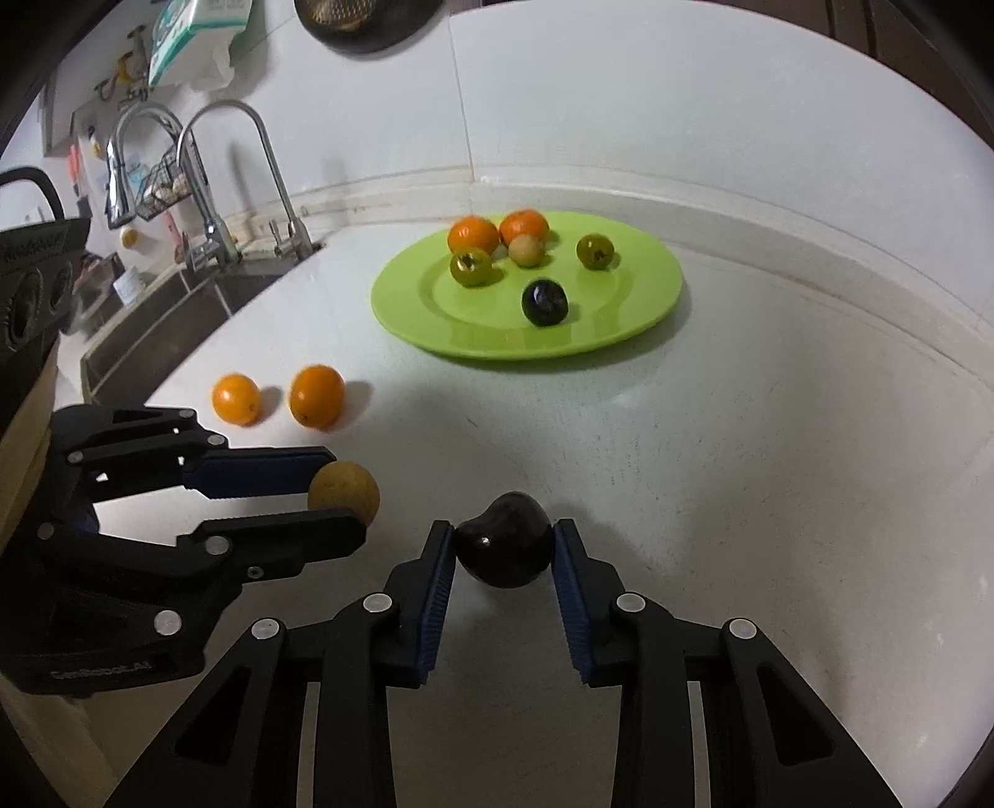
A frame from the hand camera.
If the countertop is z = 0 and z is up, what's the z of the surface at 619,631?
2 inches

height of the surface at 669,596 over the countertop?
0 inches

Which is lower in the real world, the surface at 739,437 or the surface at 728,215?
The surface at 739,437

